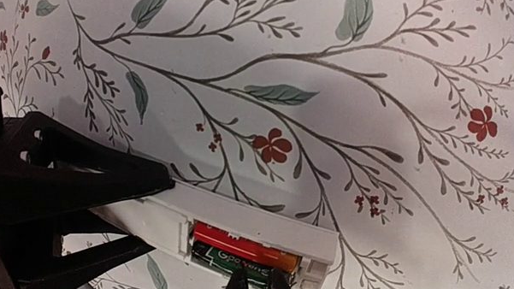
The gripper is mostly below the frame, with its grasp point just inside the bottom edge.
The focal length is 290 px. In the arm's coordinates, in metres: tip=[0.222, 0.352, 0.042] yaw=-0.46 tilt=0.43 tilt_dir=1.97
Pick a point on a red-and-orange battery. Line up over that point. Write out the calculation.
Red-and-orange battery: pixel (246, 249)
Going straight down, the gripper lands at: (265, 262)
Gap right in the image ≈ -0.008 m
Gap up in the image ≈ 0.005 m
Image right, in the arm's axes = (cos(yaw), sin(yaw)) = (cos(-0.46), sin(-0.46)) = (0.896, -0.444)
Image up, in the arm's axes = (-sin(yaw), cos(yaw)) = (0.444, 0.896)
Move = gap right × image right + gap up × image up = -0.008 × (0.896, -0.444) + 0.005 × (0.444, 0.896) = (-0.005, 0.008) m
New position = tip + move = (0.222, 0.352) + (-0.005, 0.008) = (0.217, 0.360) m
Distance to move = √((-0.005)² + 0.008²) = 0.009 m
Lined up before moving (within 0.02 m)? 0.009 < 0.02, so yes
